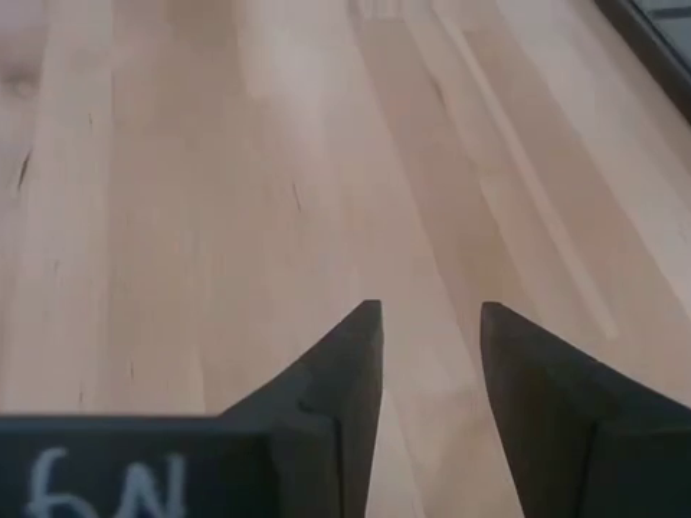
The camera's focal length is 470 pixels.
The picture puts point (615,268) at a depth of 278mm.
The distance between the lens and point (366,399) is 90mm.
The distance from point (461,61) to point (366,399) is 354mm.
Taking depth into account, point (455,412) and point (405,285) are 76mm apart.
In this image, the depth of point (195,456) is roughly 37mm.
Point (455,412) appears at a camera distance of 235mm.
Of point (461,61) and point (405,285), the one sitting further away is point (461,61).
